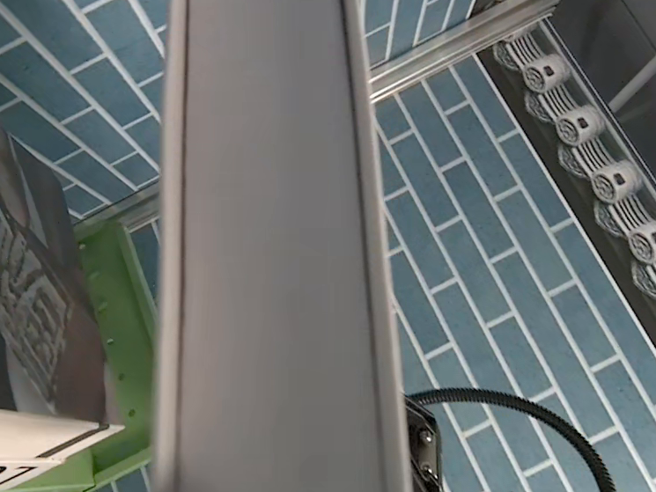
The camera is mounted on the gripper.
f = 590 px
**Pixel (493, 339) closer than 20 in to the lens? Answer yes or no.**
no

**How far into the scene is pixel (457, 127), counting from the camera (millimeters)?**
799 mm

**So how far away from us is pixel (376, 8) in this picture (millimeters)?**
649 mm

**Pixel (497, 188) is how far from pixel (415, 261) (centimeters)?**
13.8 cm

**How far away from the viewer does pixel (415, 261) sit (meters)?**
0.770 m

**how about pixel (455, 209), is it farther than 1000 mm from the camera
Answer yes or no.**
no

